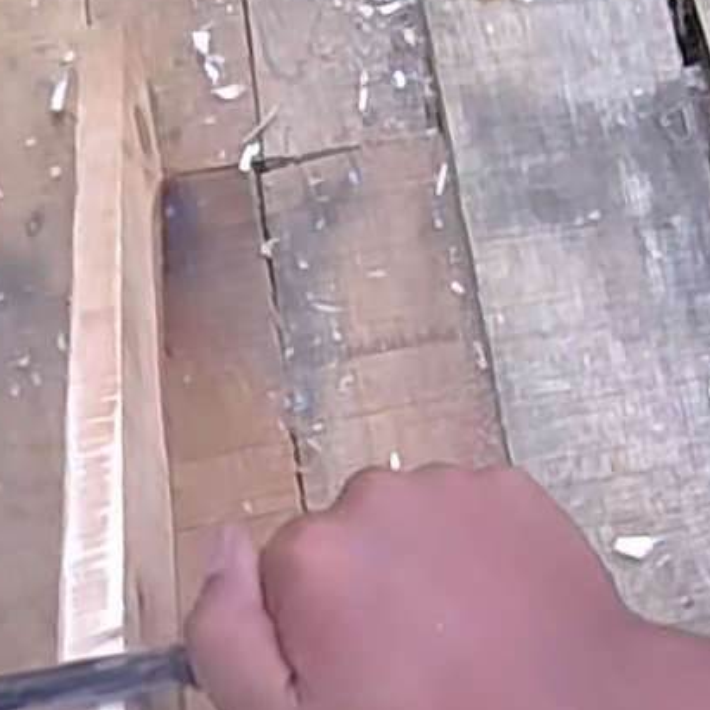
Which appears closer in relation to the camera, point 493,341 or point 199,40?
point 493,341

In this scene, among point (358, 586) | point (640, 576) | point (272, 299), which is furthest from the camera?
point (272, 299)

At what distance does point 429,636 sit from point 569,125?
1.043 feet

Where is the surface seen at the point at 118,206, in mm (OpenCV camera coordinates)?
(-87, -55, 472)

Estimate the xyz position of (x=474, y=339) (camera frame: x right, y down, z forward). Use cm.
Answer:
(5.1, -0.7, 54.4)

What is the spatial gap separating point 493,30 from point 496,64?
0.061ft

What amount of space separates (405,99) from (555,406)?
16.2 centimetres

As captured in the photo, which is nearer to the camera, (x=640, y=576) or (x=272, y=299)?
(x=640, y=576)

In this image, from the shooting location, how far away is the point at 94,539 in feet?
1.22

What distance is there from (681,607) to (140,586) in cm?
23.5

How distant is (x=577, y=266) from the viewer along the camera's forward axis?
548mm

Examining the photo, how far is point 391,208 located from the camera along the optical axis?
568 millimetres

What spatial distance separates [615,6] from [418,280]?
168 mm

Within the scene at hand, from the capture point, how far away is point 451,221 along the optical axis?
559 mm

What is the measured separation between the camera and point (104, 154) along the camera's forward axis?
0.50 metres

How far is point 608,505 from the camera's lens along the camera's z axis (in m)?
0.52

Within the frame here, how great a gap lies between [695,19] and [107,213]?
301 mm

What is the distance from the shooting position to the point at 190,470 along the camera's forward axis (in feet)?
1.77

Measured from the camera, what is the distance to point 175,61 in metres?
0.60

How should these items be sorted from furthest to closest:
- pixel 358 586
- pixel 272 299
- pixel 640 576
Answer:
pixel 272 299 > pixel 640 576 > pixel 358 586

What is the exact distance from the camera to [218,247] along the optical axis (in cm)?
57.1

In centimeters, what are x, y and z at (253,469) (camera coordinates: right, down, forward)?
(-4.2, 4.7, 53.9)

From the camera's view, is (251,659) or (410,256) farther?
(410,256)
